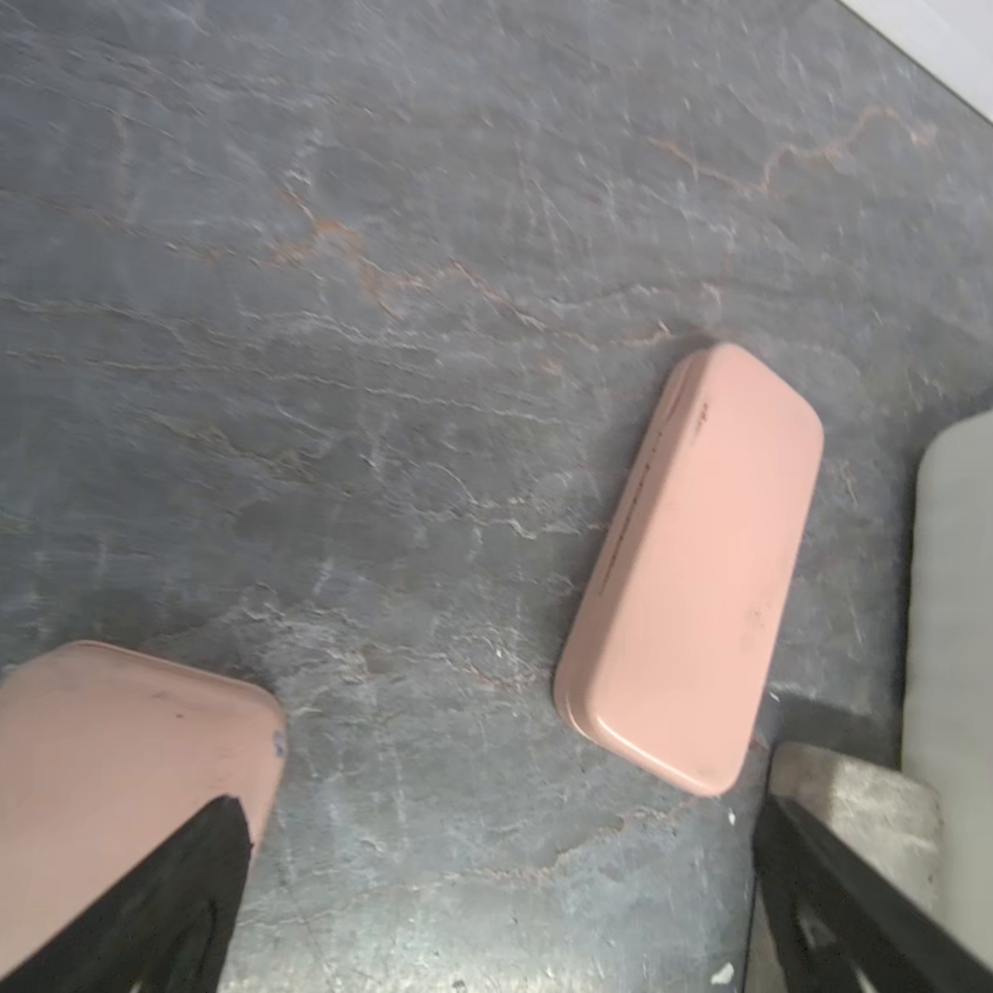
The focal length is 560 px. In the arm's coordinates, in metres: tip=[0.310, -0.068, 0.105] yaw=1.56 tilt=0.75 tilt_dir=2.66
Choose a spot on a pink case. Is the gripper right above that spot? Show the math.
Pink case: at (86, 800)
Going straight down, the gripper lands at: (386, 718)
Error right in the image: about -0.076 m
Error up in the image: about -0.009 m
Image right, in the arm's axes = (cos(yaw), sin(yaw)) = (cos(1.56), sin(1.56)) = (0.011, 1.000)
Image up, in the arm's axes = (-sin(yaw), cos(yaw)) = (-1.000, 0.011)
Move = error right * image right + error up * image up = -0.076 * (0.011, 1.000) + (-0.009) * (-1.000, 0.011) = (0.008, -0.076) m
Goal = tip + move = (0.310, -0.068) + (0.008, -0.076) = (0.318, -0.144) m
Length of the move = sqrt(0.008^2 + (-0.076)^2) = 0.076 m
Lined up (within 0.02 m)? 0.076 >= 0.02, so no
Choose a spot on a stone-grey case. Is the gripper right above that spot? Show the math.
Stone-grey case: at (860, 808)
Going straight down, the gripper lands at: (386, 718)
Error right in the image: about 0.178 m
Error up in the image: about -0.038 m
Image right, in the arm's axes = (cos(yaw), sin(yaw)) = (cos(1.56), sin(1.56)) = (0.011, 1.000)
Image up, in the arm's axes = (-sin(yaw), cos(yaw)) = (-1.000, 0.011)
Move = error right * image right + error up * image up = 0.178 * (0.011, 1.000) + (-0.038) * (-1.000, 0.011) = (0.040, 0.178) m
Goal = tip + move = (0.310, -0.068) + (0.040, 0.178) = (0.350, 0.110) m
Length of the move = sqrt(0.040^2 + 0.178^2) = 0.182 m
Lined up (within 0.02 m)? 0.182 >= 0.02, so no
